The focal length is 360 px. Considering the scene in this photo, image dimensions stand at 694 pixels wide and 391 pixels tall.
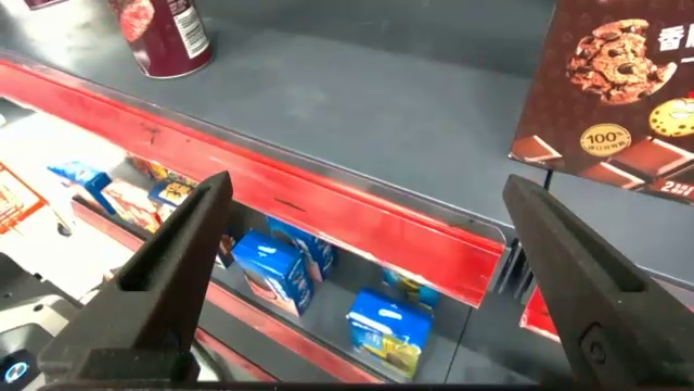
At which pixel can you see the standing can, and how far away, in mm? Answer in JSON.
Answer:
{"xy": [163, 32], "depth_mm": 272}

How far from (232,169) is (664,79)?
23.3 cm

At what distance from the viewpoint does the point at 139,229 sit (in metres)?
0.672

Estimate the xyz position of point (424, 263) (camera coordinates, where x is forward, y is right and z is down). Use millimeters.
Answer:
(200, 45, 39)

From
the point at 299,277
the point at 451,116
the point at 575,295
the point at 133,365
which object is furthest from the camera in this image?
the point at 299,277

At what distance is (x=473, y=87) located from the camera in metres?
0.252

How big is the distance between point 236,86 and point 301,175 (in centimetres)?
11.5

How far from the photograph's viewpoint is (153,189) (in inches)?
22.55

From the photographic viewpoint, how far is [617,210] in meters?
0.177

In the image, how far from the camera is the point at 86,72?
1.038 ft

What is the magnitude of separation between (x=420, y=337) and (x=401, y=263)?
24.2 centimetres

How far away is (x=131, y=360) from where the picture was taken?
0.061 m

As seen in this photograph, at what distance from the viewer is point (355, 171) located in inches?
8.35

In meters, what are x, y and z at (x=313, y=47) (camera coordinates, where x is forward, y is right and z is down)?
(0.313, -0.027, -0.130)

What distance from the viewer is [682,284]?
0.492 ft

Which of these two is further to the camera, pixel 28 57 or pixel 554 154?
pixel 28 57

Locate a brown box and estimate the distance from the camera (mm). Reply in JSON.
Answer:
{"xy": [618, 88], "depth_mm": 153}

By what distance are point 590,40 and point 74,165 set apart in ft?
2.761

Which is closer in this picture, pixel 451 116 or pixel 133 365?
pixel 133 365
